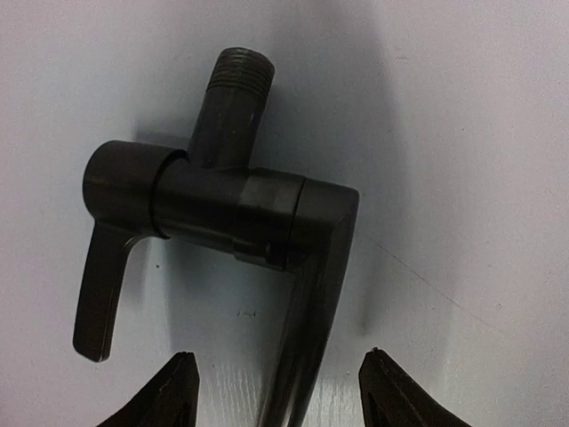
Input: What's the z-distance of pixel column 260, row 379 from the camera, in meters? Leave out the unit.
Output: 0.106
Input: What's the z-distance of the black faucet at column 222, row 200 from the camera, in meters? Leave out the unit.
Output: 0.079
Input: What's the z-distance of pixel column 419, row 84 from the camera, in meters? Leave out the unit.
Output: 0.094
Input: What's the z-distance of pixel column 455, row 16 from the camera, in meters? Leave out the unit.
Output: 0.090
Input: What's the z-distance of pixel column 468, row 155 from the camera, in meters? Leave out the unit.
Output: 0.093
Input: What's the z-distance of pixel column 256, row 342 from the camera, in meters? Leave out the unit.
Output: 0.106
